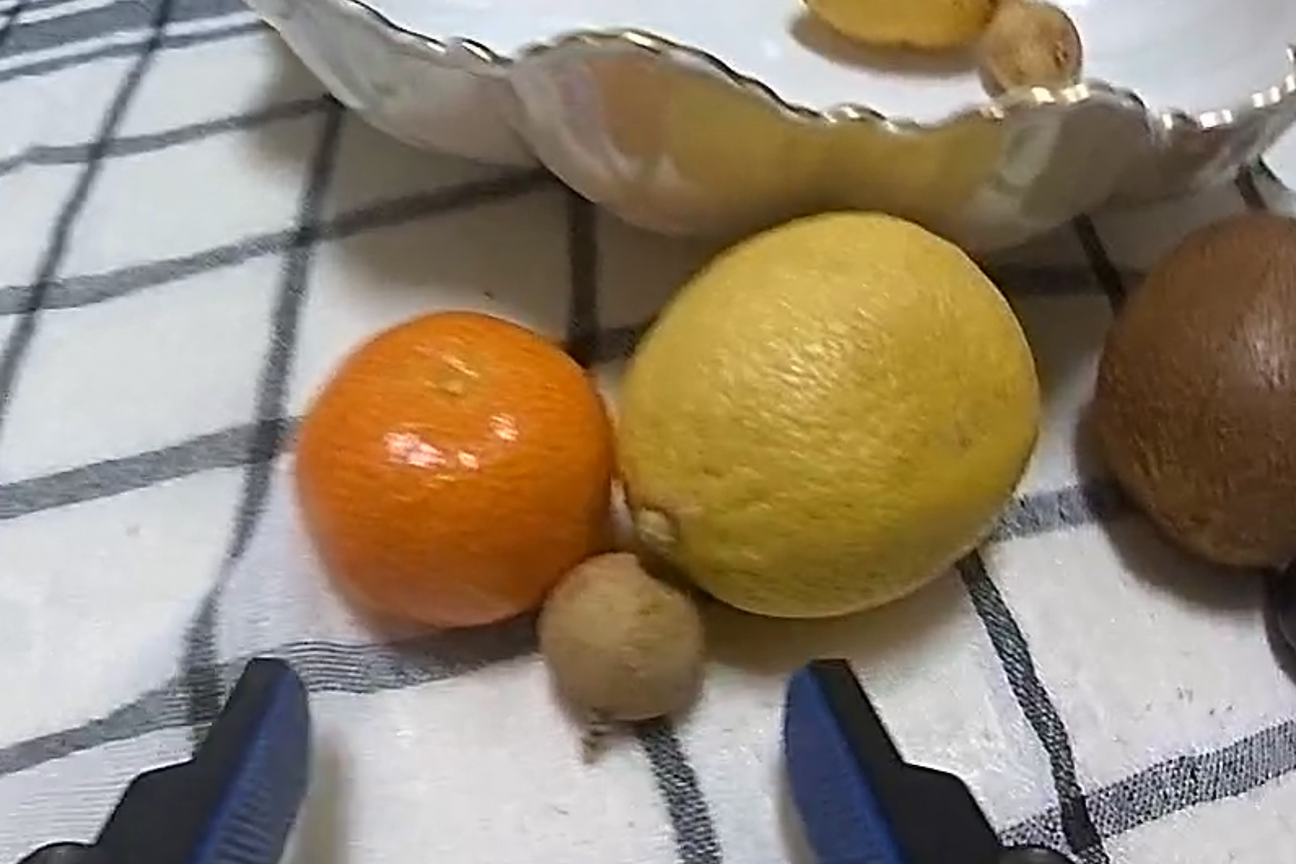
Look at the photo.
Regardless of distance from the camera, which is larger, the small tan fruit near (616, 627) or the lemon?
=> The lemon.
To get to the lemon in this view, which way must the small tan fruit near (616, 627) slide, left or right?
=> Right.
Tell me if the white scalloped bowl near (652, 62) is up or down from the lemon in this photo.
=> Up.
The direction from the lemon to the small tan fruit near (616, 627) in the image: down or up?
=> Down.
